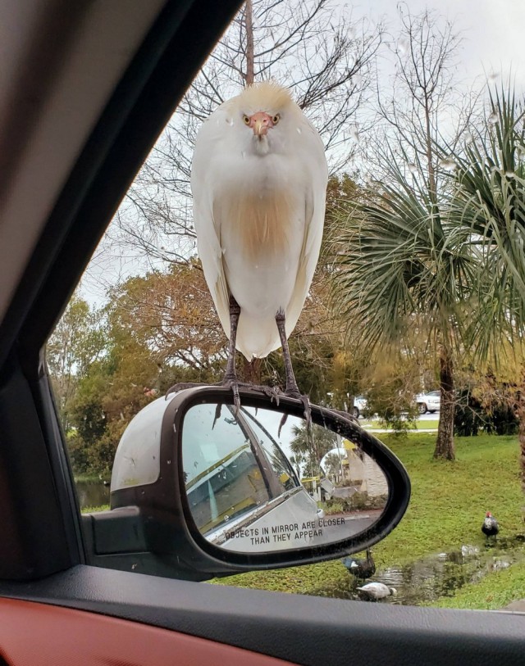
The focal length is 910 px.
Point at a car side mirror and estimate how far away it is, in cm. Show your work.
Pixel: (247, 485)
Edges: (111, 490), (409, 482)
Size in the image = sqrt((409 - 111)^2 + (490 - 482)^2) = 298 px
Actual size ≈ 24.0 cm
Distance = focal length * actual size / size in the image = 910 * 24.0 / 298 = 73.3 cm
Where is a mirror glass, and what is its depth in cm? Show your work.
Pixel: (276, 481)
Edges: (182, 456), (384, 507)
Size in the image = sqrt((384 - 182)^2 + (507 - 456)^2) = 208 px
Actual size ≈ 16.3 cm
Distance = focal length * actual size / size in the image = 910 * 16.3 / 208 = 71.3 cm
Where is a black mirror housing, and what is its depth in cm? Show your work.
Pixel: (175, 511)
Edges: (84, 516), (407, 477)
Size in the image = sqrt((407 - 84)^2 + (516 - 477)^2) = 325 px
Actual size ≈ 27.1 cm
Distance = focal length * actual size / size in the image = 910 * 27.1 / 325 = 75.9 cm
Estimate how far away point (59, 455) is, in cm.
79.5
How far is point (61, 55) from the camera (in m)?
0.604
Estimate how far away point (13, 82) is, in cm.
61.8
